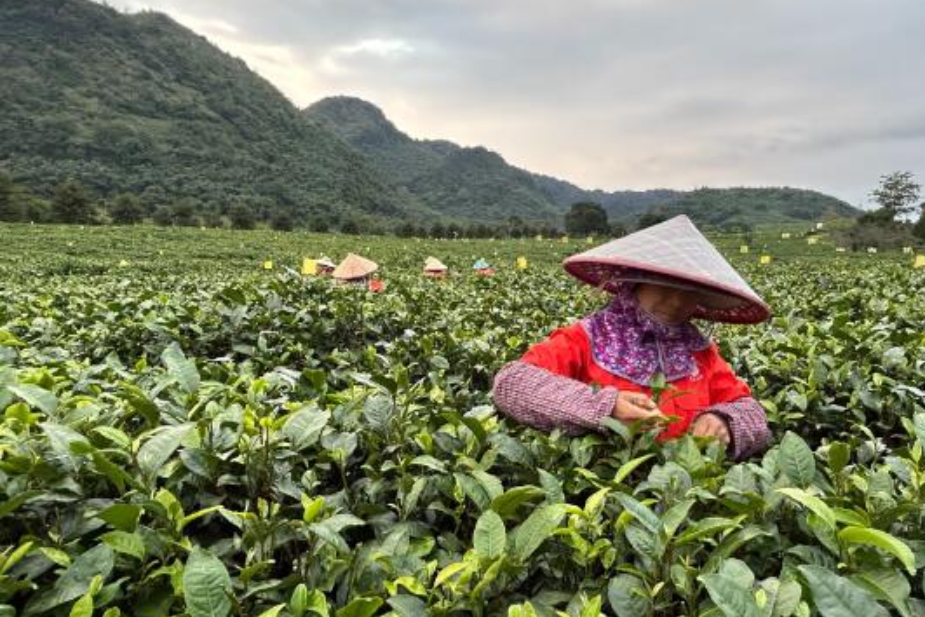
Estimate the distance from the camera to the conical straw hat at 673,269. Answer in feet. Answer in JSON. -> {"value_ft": 5.1}
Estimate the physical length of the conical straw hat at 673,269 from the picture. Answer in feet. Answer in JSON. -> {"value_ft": 1.3}
